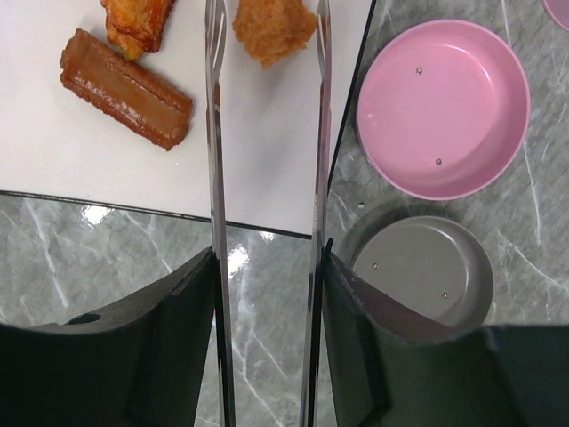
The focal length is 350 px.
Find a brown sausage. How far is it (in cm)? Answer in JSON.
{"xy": [124, 87], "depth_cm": 19.3}
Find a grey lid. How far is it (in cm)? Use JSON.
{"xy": [422, 267], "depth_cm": 28.1}
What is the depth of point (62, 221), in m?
0.233
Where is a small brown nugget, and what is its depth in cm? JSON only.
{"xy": [274, 28], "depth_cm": 18.2}
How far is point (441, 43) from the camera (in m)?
0.228
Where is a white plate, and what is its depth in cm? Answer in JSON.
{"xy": [71, 151], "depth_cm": 20.7}
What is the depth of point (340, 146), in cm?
24.8
